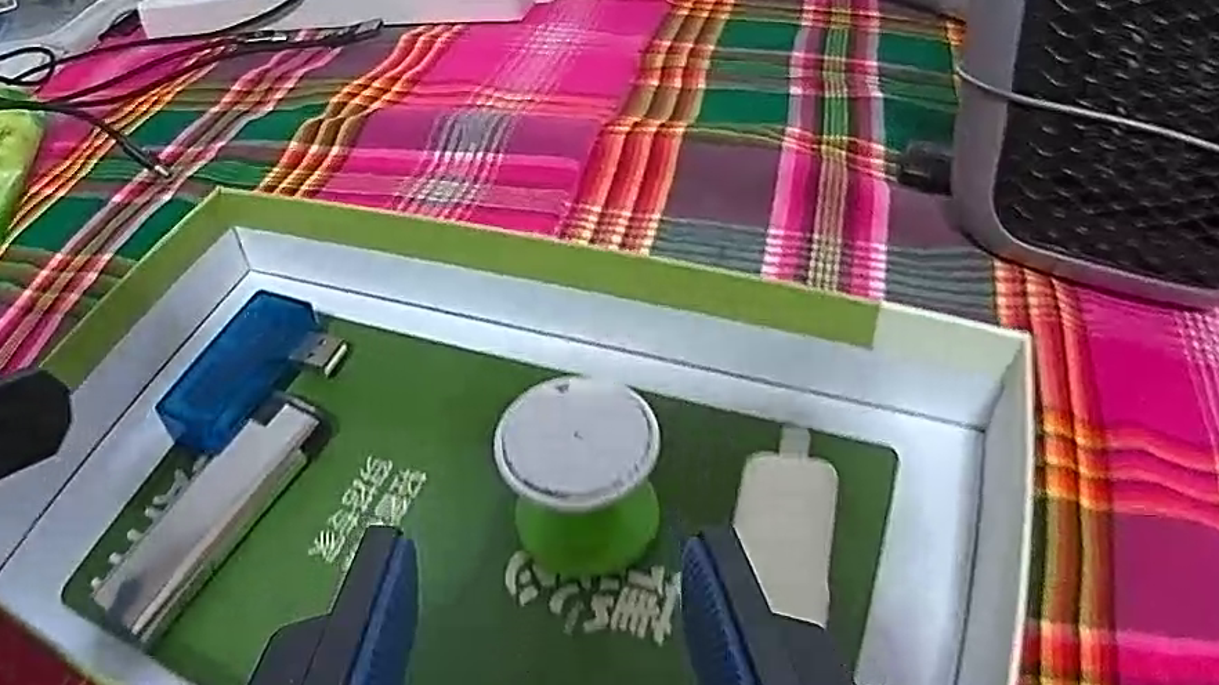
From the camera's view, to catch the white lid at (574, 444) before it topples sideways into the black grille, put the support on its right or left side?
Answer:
Right
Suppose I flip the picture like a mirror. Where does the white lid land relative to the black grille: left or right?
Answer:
Right
